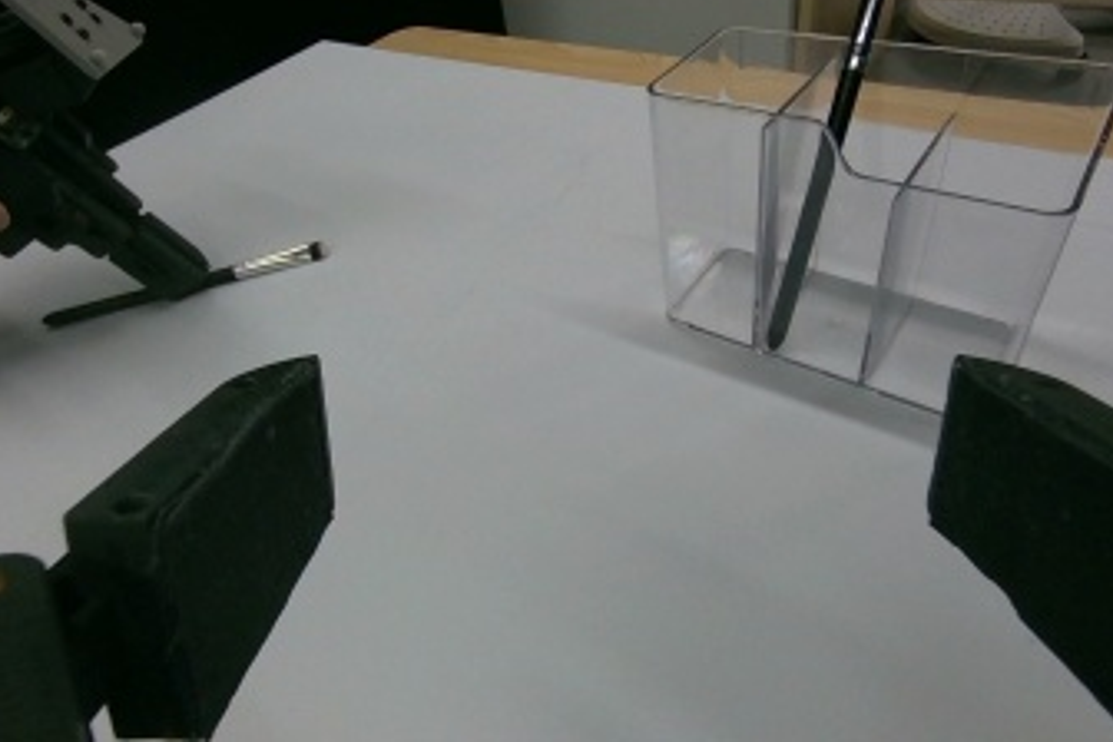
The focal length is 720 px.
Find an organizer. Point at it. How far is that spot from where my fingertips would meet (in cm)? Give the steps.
Where the fingertips would meet: pixel (621, 386), depth ≈ 11.2 cm
Organizer: pixel (962, 160), depth ≈ 24.3 cm
Forward = object depth - fingertip depth = 24.3 - 11.2 = 13.1 cm
Right of the fingertips ≈ 12.6 cm
Down from the fingertips ≈ -6.9 cm
Straight-line distance = sqrt(forward^2 + right^2 + down^2) = sqrt(13.1^2 + 12.6^2 + (-6.9)^2) = 19.4 cm
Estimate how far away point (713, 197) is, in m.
0.245
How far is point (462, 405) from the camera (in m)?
0.285
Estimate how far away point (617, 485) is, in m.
0.246
